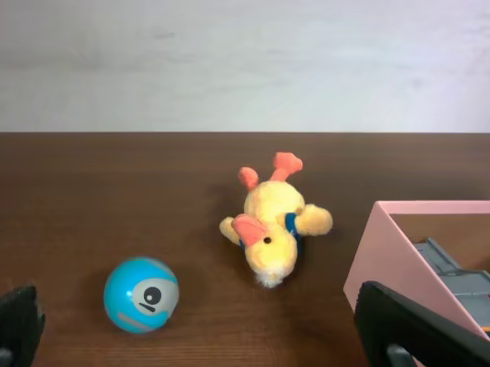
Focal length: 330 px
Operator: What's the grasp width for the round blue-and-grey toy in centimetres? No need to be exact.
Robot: 6
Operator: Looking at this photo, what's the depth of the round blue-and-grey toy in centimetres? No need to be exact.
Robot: 24
